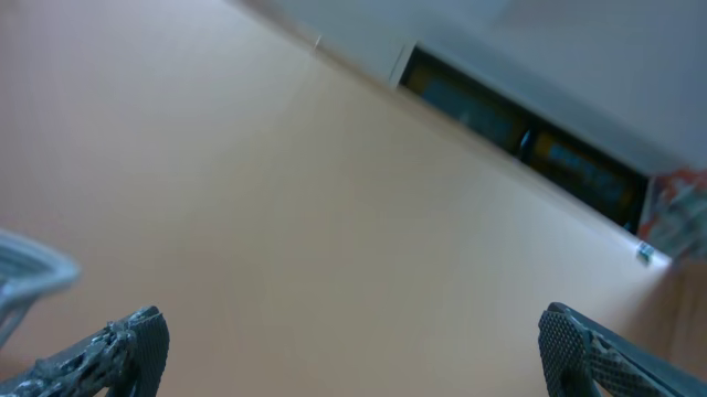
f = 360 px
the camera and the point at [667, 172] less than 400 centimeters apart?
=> yep
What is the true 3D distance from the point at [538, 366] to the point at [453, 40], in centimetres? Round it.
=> 257
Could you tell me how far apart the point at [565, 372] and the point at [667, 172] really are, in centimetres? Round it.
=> 372
